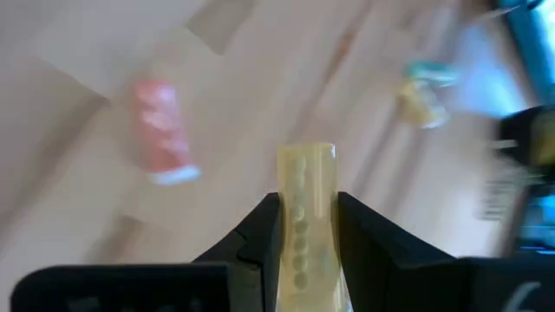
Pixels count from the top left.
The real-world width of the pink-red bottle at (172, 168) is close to 2.7 cm.
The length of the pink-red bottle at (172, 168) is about 7.1 cm.
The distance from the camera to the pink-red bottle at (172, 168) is 19.6 cm.
